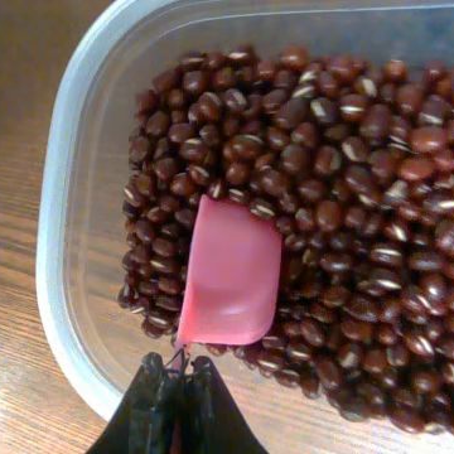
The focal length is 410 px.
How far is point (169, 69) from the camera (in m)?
0.117
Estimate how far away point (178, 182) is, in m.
0.119
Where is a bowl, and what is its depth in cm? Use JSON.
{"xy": [117, 75], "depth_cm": 10.9}
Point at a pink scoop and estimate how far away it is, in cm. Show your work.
Location: (235, 252)
Endpoints: (222, 343), (244, 208)
Span in pixels = sqrt((244 - 222)^2 + (343 - 208)^2) = 137 px
Physical span: about 3.6 cm
Depth = focal length * physical span / span in pixels = 410 * 3.6 / 137 = 10.8 cm
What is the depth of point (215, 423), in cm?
6.4
